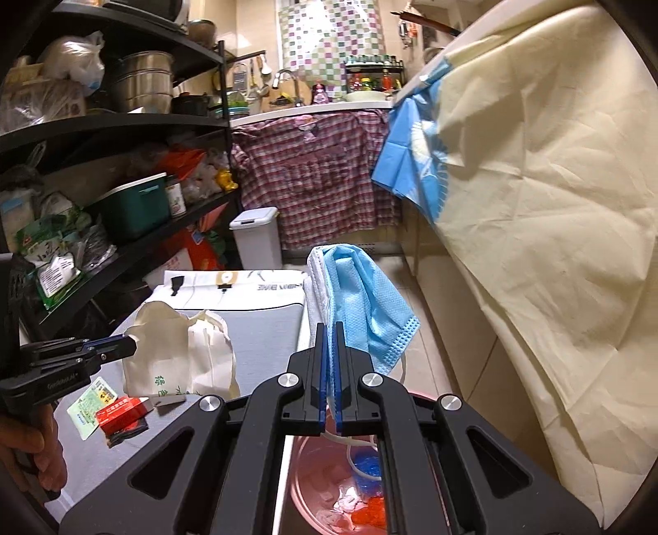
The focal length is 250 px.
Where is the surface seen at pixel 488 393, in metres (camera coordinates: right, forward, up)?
(0.293, 0.355, -0.226)

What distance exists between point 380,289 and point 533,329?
184 millimetres

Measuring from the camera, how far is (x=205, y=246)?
3.297 feet

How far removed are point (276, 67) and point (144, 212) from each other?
148.8 cm

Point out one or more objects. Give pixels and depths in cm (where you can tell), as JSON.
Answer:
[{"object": "blue face mask", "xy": [362, 305], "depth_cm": 14.5}, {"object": "pink bin", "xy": [329, 490]}]

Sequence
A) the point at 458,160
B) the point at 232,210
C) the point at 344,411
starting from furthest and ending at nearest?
the point at 232,210 > the point at 458,160 > the point at 344,411

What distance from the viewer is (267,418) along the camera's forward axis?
0.06 meters

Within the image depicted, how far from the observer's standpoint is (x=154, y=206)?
24.97 inches

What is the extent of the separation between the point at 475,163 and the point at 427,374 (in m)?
0.59

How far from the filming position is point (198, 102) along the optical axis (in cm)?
83.0

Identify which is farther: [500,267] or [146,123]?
[146,123]

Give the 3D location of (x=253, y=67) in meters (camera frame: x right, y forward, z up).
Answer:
(-0.552, 1.338, 1.471)

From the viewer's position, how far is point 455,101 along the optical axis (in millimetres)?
307

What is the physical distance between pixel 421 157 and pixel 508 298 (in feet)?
1.46

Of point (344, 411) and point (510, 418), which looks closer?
point (344, 411)

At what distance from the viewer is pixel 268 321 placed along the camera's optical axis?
1.521 feet

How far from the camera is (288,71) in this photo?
1.20 metres

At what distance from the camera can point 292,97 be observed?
131.2cm
